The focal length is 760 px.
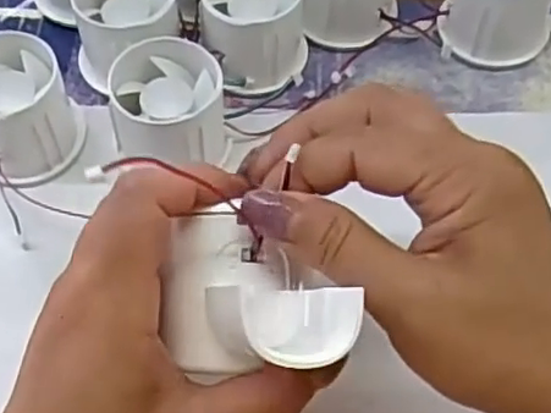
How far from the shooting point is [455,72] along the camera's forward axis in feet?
1.34

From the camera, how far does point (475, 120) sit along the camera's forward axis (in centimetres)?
39.5

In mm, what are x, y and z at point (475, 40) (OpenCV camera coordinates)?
(104, -86, 402)

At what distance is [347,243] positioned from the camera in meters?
0.23

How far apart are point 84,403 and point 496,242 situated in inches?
5.12

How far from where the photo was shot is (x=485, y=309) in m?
0.21

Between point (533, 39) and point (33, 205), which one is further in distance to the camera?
point (533, 39)

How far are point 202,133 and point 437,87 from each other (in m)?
0.14

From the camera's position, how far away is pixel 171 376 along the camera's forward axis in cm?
24.6

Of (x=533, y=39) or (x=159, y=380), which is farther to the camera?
(x=533, y=39)

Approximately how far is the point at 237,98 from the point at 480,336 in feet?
0.72

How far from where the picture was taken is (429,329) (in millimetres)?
213

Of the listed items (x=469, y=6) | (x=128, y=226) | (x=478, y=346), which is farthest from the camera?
(x=469, y=6)

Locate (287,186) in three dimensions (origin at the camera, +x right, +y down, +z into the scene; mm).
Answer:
(4, -6, 235)

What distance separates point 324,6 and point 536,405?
24.9 centimetres

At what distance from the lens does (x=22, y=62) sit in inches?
14.10

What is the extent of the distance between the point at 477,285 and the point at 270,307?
7.0cm

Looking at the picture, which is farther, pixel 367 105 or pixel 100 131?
pixel 100 131

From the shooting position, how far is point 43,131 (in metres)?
0.34

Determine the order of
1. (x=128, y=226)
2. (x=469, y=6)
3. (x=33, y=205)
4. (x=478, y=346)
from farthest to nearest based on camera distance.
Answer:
(x=469, y=6) → (x=33, y=205) → (x=128, y=226) → (x=478, y=346)

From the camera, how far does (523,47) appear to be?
40.2 cm

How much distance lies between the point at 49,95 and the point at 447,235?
0.663ft

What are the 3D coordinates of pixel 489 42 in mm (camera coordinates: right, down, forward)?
(110, -85, 398)
